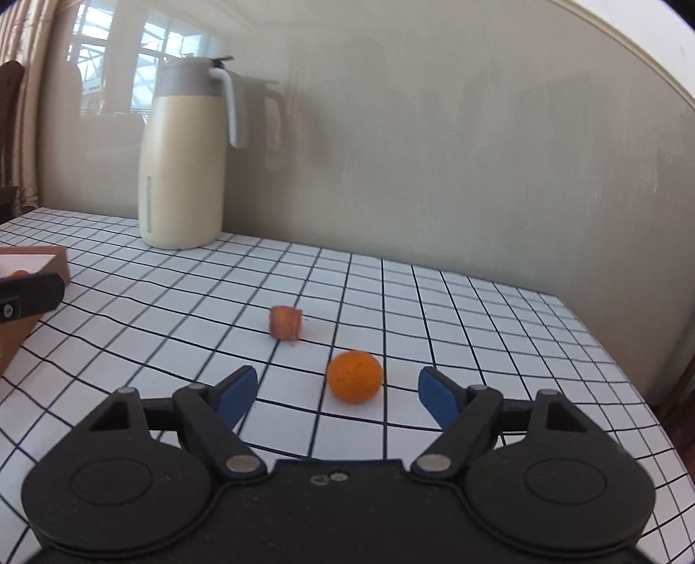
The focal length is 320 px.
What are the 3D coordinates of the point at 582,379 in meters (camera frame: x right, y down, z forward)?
(0.256, 0.089, 0.260)

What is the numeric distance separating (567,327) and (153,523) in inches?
18.49

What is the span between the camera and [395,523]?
0.137 feet

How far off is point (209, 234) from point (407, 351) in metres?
0.296

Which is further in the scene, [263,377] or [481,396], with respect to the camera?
[263,377]

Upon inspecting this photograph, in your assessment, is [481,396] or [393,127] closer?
[481,396]

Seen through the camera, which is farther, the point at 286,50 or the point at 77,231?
the point at 77,231

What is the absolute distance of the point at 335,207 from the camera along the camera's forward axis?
498 mm

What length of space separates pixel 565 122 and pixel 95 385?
0.684 metres

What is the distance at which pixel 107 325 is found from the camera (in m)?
0.243

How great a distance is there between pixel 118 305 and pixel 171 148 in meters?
0.209

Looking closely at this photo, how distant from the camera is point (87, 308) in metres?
0.258

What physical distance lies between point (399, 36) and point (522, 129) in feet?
0.782

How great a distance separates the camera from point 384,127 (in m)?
0.435

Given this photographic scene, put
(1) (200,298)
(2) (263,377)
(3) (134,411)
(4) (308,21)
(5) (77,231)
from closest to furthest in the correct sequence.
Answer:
(3) (134,411)
(2) (263,377)
(1) (200,298)
(4) (308,21)
(5) (77,231)

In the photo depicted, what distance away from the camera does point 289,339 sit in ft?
0.897

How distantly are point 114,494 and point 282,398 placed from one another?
7.05 inches

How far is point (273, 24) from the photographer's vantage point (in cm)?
37.1

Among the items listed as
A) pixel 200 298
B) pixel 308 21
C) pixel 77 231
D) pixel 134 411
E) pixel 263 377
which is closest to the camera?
pixel 134 411

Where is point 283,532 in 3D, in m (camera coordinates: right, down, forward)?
(-0.009, 0.037, 0.040)

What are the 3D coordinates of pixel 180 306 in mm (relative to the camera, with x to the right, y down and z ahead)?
(-155, 12, 292)

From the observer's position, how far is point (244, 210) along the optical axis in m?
0.515

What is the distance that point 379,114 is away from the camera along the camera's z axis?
0.427m
